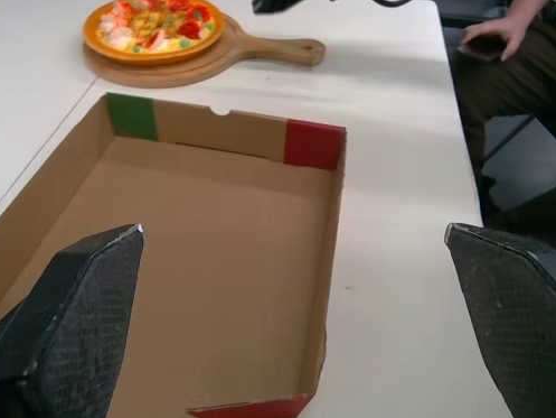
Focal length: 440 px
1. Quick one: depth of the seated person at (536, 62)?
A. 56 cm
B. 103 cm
B
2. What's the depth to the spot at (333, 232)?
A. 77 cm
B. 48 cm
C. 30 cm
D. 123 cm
C
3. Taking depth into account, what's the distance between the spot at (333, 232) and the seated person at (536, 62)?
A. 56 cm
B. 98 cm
B
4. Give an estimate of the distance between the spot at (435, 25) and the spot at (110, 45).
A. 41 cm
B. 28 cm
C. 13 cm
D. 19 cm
A
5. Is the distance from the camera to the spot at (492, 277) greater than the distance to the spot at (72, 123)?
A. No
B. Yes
A
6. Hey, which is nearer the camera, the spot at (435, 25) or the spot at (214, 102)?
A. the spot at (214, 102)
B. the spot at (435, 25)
A
